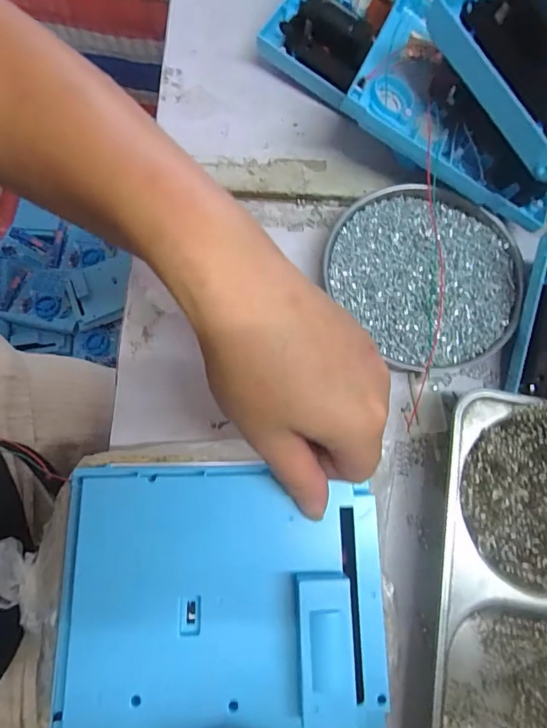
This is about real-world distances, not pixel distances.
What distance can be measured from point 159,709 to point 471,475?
0.650 feet

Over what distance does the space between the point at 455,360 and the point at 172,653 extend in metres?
0.234

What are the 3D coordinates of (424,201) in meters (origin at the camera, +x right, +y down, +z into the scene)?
(0.111, -0.120, 0.318)

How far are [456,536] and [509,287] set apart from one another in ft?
0.558

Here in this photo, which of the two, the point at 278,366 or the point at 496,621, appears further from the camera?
the point at 496,621

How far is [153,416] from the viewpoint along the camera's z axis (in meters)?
0.293

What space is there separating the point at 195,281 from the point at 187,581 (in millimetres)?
145

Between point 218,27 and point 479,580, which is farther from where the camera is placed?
point 218,27

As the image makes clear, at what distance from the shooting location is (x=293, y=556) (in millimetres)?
215

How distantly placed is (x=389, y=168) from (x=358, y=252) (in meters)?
0.071

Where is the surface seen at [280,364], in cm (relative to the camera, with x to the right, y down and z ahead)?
(0.3, 0.0, 16.6)

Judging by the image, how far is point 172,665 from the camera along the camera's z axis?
20.1cm

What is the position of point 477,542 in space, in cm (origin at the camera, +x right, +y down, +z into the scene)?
(11.6, 10.1, 24.5)

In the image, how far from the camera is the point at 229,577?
212mm

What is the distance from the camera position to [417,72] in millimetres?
316

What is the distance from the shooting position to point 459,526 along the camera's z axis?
24.7cm

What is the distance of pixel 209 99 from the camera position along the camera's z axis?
34.2cm

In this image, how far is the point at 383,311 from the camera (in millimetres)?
303

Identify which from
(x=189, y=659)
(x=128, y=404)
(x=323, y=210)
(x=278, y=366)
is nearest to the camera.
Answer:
(x=278, y=366)

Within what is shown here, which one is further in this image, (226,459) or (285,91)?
(285,91)

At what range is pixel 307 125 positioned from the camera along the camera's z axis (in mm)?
338

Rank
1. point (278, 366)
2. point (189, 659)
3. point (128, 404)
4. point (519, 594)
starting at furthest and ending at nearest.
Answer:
point (128, 404) > point (519, 594) > point (189, 659) > point (278, 366)
